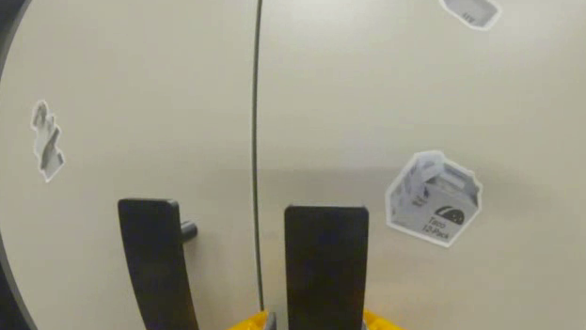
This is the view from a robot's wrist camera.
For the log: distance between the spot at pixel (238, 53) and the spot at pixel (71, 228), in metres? I get 0.163 metres.
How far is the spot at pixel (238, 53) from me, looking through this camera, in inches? Looks like 5.7 inches.
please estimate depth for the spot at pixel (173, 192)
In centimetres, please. 14.9 centimetres from the camera.
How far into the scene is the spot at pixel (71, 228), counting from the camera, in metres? That's 0.157 metres.
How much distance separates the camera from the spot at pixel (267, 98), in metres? It's roughly 0.141 metres from the lens.
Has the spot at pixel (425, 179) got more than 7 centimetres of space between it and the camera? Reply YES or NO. YES.
